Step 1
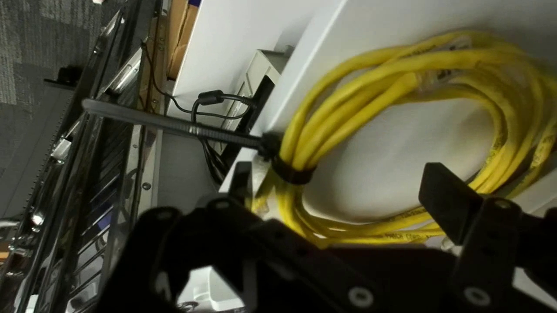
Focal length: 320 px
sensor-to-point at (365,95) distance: 13.8 centimetres
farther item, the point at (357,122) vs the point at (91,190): the point at (91,190)
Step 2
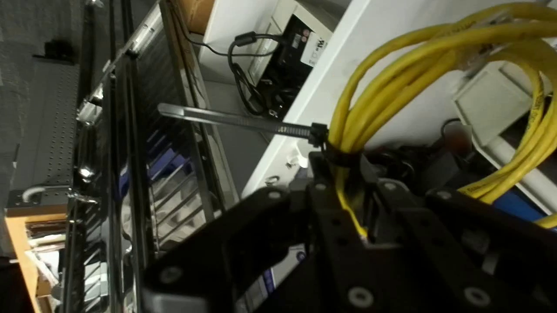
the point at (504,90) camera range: 26.6 centimetres
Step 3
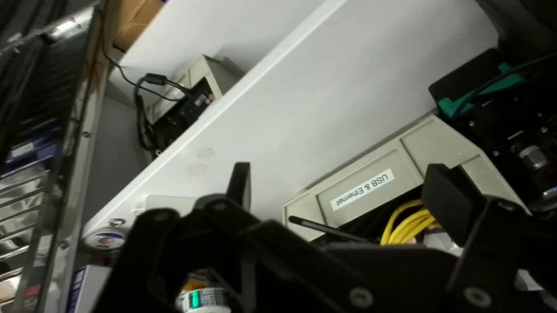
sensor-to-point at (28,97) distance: 59.1 centimetres
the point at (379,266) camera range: 8.8 centimetres
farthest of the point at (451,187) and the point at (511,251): the point at (451,187)
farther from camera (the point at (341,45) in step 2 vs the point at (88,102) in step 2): the point at (88,102) in step 2
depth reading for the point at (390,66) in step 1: 13.3 centimetres
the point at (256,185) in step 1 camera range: 16.8 centimetres
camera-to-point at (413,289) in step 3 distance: 8.0 centimetres
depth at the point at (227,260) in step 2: 9.0 centimetres
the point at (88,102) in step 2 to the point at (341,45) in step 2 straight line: 73.4 centimetres
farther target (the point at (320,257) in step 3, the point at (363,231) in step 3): the point at (363,231) in step 3
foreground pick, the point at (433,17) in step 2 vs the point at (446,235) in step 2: the point at (446,235) in step 2
